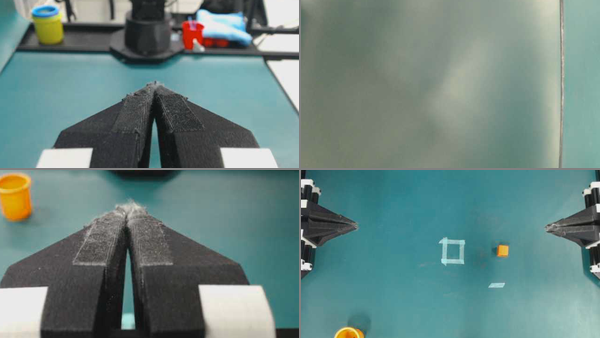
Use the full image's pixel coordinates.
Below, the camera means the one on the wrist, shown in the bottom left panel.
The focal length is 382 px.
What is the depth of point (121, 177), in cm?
75.8
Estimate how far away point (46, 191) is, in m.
0.705
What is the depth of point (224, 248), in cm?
57.6
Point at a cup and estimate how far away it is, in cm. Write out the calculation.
Pixel: (13, 195)
Edge pixels: (11, 173), (13, 220)
Span in the image = √((13 - 11)² + (220 - 173)²) = 47 px
Actual span ≈ 7.8 cm
Depth = focal length · actual span / span in the image = 382 · 7.8 / 47 = 63.4 cm
